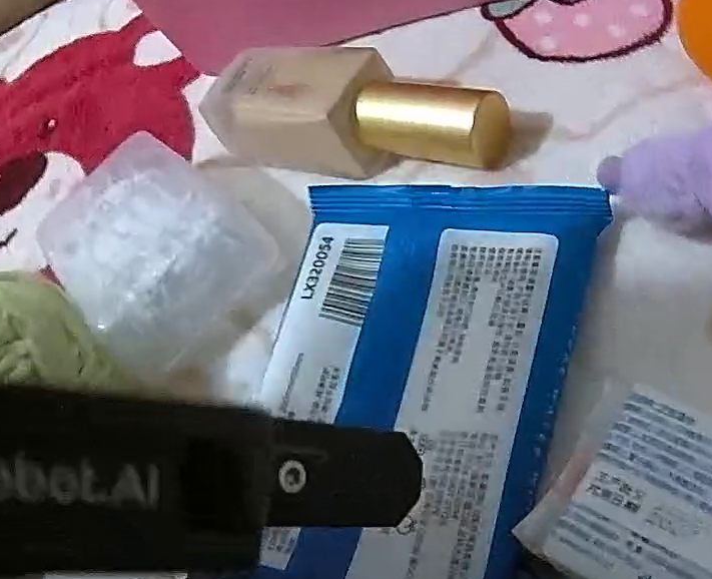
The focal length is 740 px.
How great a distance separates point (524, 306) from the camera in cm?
16.4

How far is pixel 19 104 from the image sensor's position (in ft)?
1.39

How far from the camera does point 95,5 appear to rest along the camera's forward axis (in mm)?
449

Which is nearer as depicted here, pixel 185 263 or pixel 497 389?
pixel 497 389

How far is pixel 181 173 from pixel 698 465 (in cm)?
19.2

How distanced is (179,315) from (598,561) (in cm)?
14.7

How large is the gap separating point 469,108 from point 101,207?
137mm

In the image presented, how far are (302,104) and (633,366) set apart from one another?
5.46 inches

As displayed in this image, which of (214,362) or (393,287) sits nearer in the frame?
(393,287)

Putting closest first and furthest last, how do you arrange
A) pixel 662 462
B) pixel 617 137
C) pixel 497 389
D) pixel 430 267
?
1. pixel 662 462
2. pixel 497 389
3. pixel 430 267
4. pixel 617 137

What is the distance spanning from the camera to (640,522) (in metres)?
0.12

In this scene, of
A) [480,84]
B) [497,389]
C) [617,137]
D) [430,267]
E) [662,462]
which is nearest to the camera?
[662,462]

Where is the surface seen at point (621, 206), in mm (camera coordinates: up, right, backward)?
(23, 69, -189)

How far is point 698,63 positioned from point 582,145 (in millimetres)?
46

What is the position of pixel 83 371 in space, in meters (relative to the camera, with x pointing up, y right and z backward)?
(-0.022, -0.079, -0.207)

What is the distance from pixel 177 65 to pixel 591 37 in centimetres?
20.4

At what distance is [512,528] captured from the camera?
13.6 centimetres

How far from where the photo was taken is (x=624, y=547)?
0.404 feet

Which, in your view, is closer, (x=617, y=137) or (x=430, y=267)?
(x=430, y=267)

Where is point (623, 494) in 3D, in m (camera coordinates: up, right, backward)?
(-0.037, 0.050, -0.129)

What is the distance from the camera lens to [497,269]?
0.17m

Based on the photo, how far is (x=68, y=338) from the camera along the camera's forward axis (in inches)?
8.14

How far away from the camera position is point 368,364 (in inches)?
6.70
